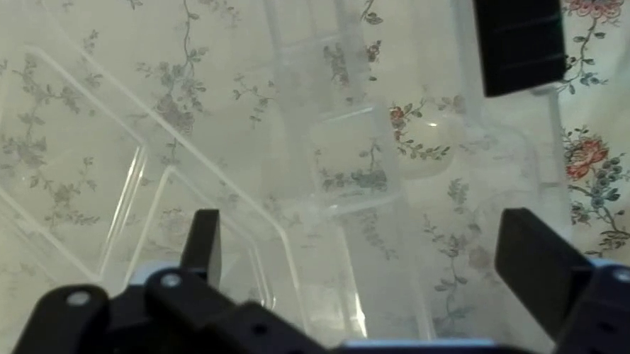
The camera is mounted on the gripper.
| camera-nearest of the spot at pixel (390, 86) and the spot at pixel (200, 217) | The spot at pixel (200, 217) |
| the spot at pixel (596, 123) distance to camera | 41 cm |
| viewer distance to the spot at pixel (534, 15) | 16 cm |
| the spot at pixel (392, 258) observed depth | 48 cm |
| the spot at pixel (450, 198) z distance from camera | 45 cm |
